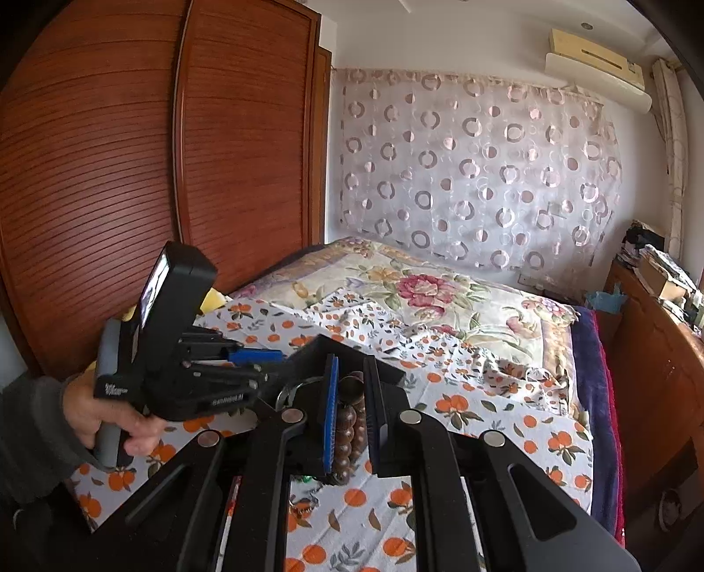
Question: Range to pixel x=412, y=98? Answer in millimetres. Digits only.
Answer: 1616

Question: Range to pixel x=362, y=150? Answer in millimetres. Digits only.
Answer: 2005

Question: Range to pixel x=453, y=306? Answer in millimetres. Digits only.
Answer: 1055

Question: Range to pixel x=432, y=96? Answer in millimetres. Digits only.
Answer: 1540

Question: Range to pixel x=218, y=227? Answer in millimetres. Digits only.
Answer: 941

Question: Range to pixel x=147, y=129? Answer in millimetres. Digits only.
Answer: 557

